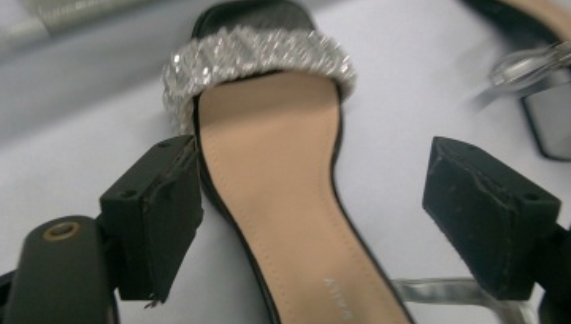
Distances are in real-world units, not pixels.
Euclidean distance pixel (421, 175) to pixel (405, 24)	4.7 inches.
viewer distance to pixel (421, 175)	8.2 inches.
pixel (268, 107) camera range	6.9 inches.
